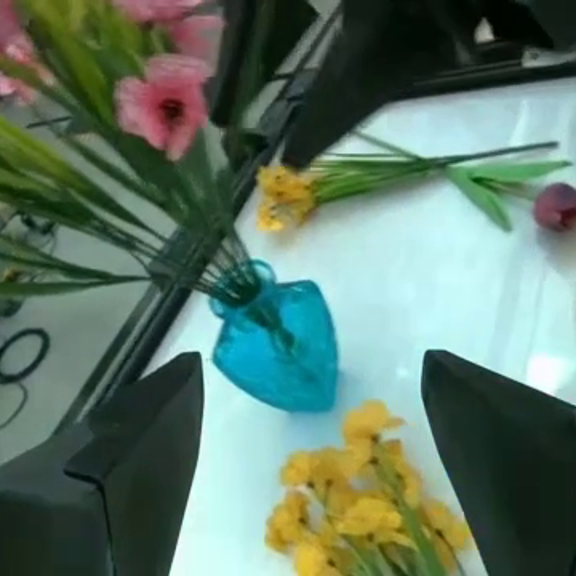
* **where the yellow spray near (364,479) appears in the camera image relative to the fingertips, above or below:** Below.
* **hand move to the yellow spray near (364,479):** 4.7 cm right, 14.6 cm down, 14.7 cm forward.
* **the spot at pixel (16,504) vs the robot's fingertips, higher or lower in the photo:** Lower.
